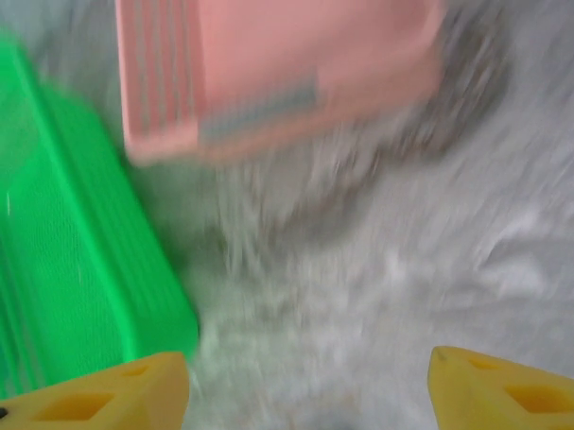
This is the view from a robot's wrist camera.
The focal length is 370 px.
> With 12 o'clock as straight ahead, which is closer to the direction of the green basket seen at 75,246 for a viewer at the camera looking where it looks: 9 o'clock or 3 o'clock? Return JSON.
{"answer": "9 o'clock"}
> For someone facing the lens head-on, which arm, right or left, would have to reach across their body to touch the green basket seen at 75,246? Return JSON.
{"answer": "left"}
